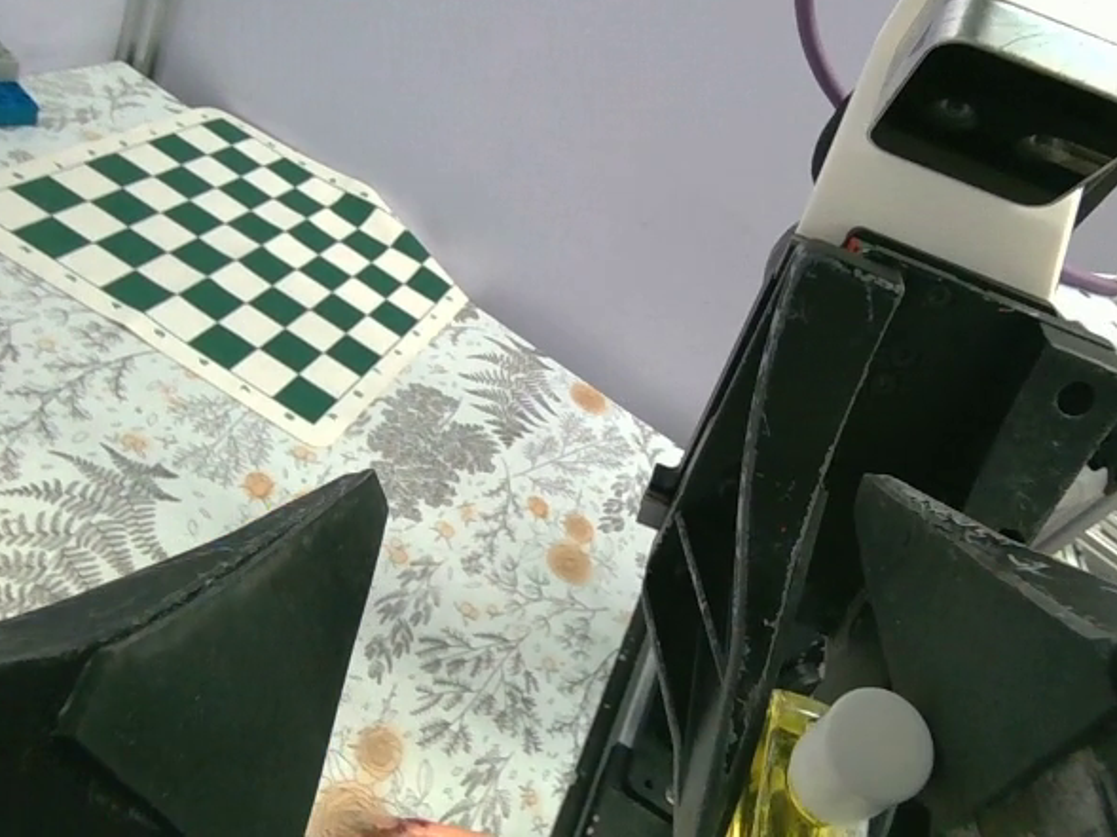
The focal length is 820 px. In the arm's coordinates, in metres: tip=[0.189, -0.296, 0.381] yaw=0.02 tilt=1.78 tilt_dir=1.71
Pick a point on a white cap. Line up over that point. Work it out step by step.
White cap: pixel (863, 756)
Spot straight below the gripper: below the picture
Error right in the picture ≈ 0.035 m
Error up in the picture ≈ -0.047 m, ignoring height (the point only appears above the landing spot because of the viewpoint)
Picture right, in the arm's axes = (cos(yaw), sin(yaw)) = (cos(0.02), sin(0.02)) = (1.000, 0.020)
Picture up, in the arm's axes = (-sin(yaw), cos(yaw)) = (-0.020, 1.000)
Move = error right · picture right + error up · picture up = 0.035 · (1.000, 0.020) + (-0.047) · (-0.020, 1.000) = (0.036, -0.046) m
Target = tip + move = (0.189, -0.296) + (0.036, -0.046) = (0.225, -0.342) m
Distance to move = √(0.036² + (-0.046)²) = 0.058 m
Lined up to begin with (within 0.02 m)? 0.058 ≥ 0.02, so no
